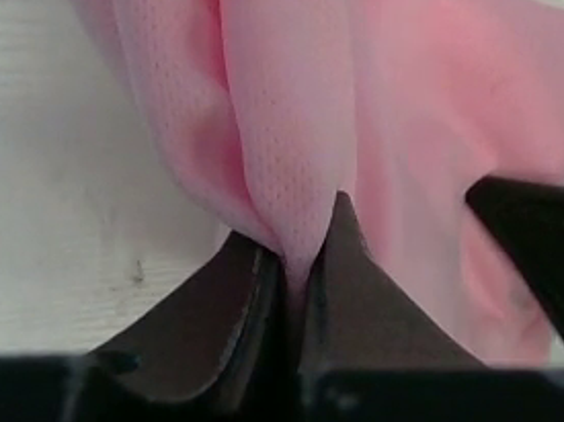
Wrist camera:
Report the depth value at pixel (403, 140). 27.4 cm
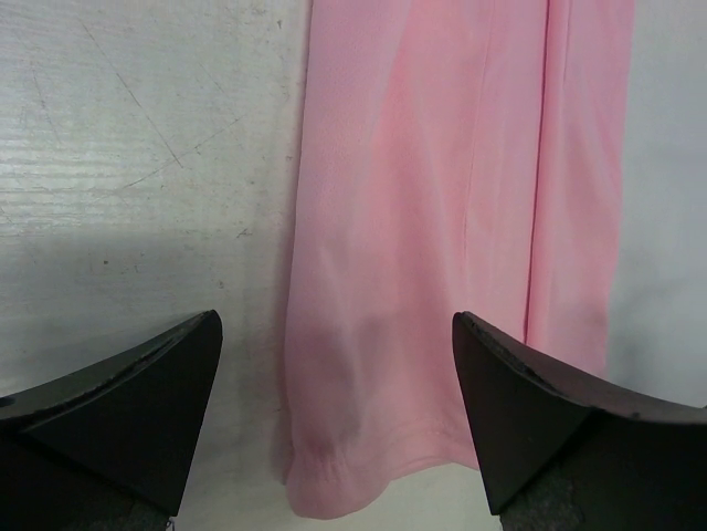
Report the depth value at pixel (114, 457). 8.4 cm
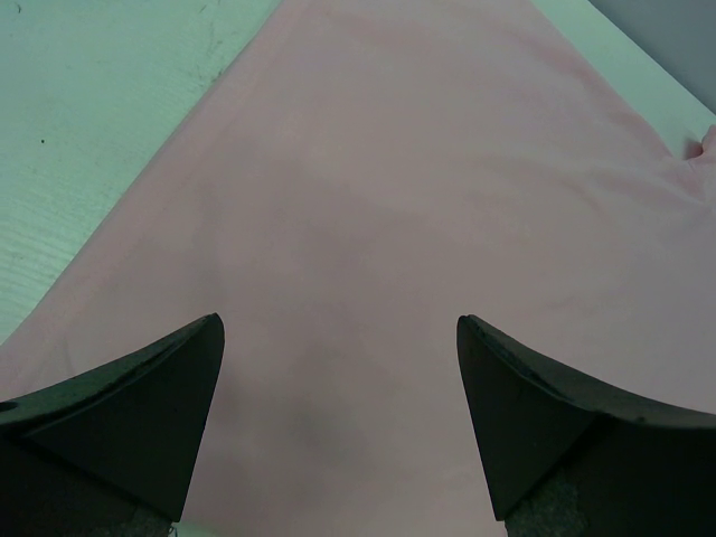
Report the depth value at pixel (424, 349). 27.9 cm
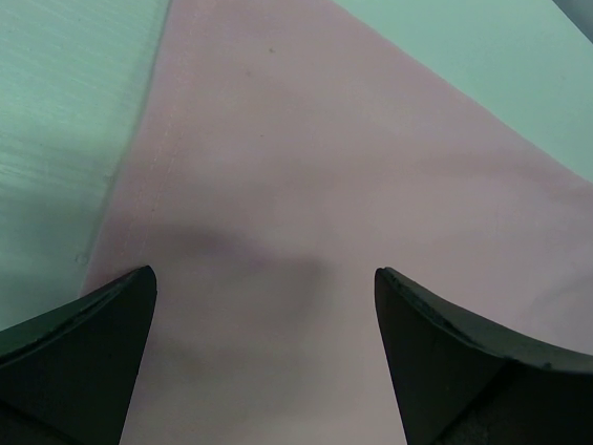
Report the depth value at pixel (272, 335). 17.9 cm
